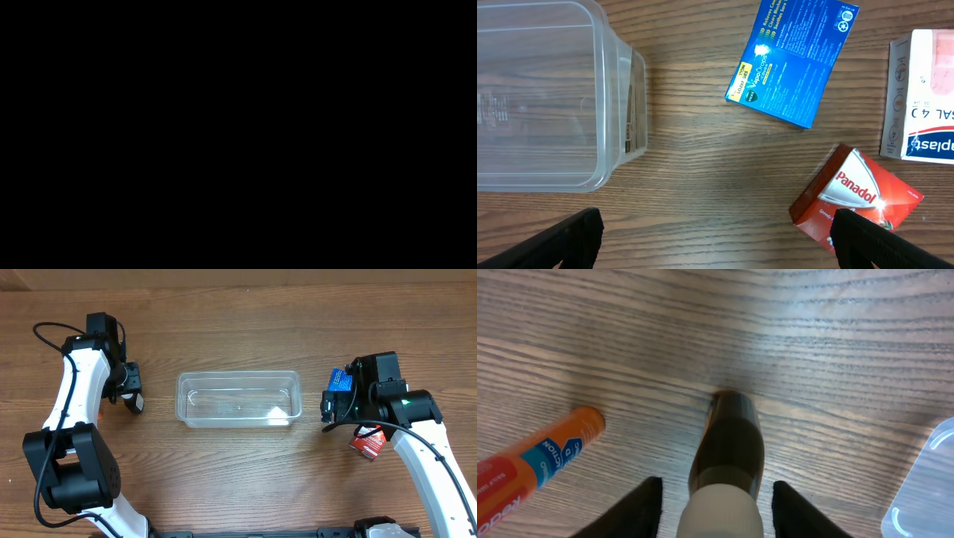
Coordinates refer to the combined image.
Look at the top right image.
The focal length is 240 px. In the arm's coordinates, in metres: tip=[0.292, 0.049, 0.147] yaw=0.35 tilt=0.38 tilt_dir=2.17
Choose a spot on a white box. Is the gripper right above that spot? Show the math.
White box: at (924, 97)
Where the gripper would land: (729, 157)
Offset right in the picture: about 0.159 m
Offset up in the picture: about 0.058 m
Picture right, in the arm's axes = (cos(yaw), sin(yaw)) = (cos(0.35), sin(0.35)) = (0.939, 0.343)
Picture up, in the arm's axes = (-sin(yaw), cos(yaw)) = (-0.343, 0.939)
Move = offset right * picture right + offset up * picture up = 0.159 * (0.939, 0.343) + 0.058 * (-0.343, 0.939) = (0.129, 0.109) m
Target = tip + move = (0.292, 0.049) + (0.129, 0.109) = (0.421, 0.158) m
Length of the move = sqrt(0.129^2 + 0.109^2) = 0.169 m
Lined up (within 0.02 m)? 0.169 >= 0.02, so no
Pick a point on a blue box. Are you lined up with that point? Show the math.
Blue box: at (790, 61)
Where the gripper would land: (729, 157)
Offset right in the picture: about 0.054 m
Offset up in the picture: about 0.091 m
Picture right, in the arm's axes = (cos(yaw), sin(yaw)) = (cos(0.35), sin(0.35)) = (0.939, 0.343)
Picture up, in the arm's axes = (-sin(yaw), cos(yaw)) = (-0.343, 0.939)
Move = offset right * picture right + offset up * picture up = 0.054 * (0.939, 0.343) + 0.091 * (-0.343, 0.939) = (0.019, 0.104) m
Target = tip + move = (0.292, 0.049) + (0.019, 0.104) = (0.311, 0.153) m
Length of the move = sqrt(0.019^2 + 0.104^2) = 0.106 m
Lined up (within 0.02 m)? 0.106 >= 0.02, so no
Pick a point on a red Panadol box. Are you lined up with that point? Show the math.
Red Panadol box: at (857, 198)
Where the gripper would land: (729, 157)
Offset right in the picture: about 0.113 m
Offset up in the picture: about -0.028 m
Picture right, in the arm's axes = (cos(yaw), sin(yaw)) = (cos(0.35), sin(0.35)) = (0.939, 0.343)
Picture up, in the arm's axes = (-sin(yaw), cos(yaw)) = (-0.343, 0.939)
Move = offset right * picture right + offset up * picture up = 0.113 * (0.939, 0.343) + (-0.028) * (-0.343, 0.939) = (0.116, 0.012) m
Target = tip + move = (0.292, 0.049) + (0.116, 0.012) = (0.408, 0.061) m
Length of the move = sqrt(0.116^2 + 0.012^2) = 0.117 m
Lined up (within 0.02 m)? 0.117 >= 0.02, so no
